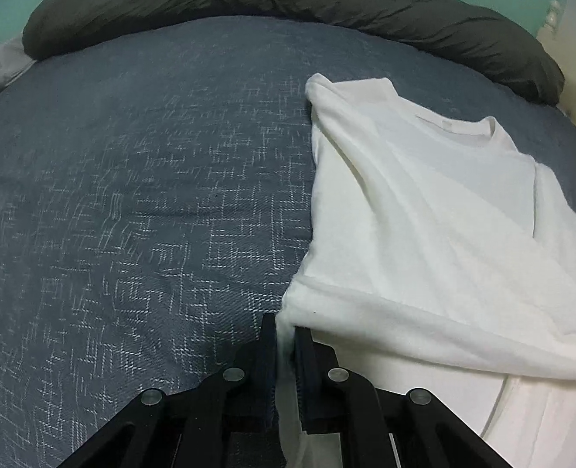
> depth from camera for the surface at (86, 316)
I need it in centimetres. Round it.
10
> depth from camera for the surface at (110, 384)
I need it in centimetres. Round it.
9
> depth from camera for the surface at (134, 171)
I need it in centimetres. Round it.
17
